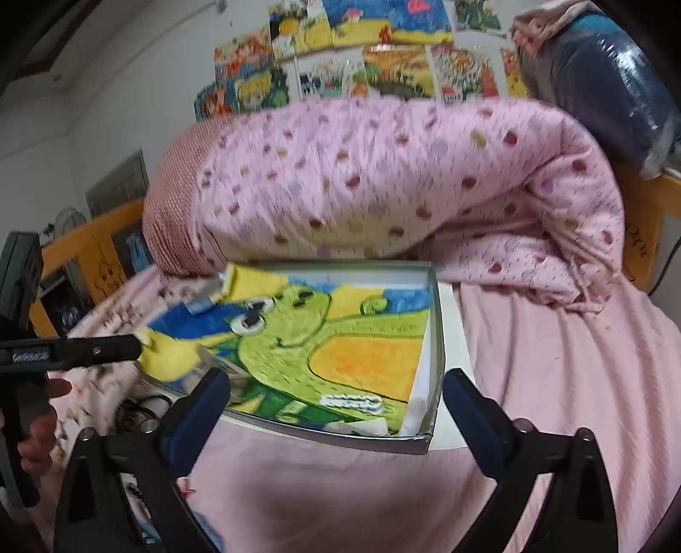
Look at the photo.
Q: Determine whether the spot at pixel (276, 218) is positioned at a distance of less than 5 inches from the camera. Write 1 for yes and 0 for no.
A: 0
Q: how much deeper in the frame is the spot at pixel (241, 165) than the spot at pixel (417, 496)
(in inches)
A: 10.1
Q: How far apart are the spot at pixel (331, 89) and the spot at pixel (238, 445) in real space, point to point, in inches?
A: 43.8
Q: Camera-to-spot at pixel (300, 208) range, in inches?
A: 12.6
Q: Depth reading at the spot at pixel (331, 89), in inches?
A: 31.0
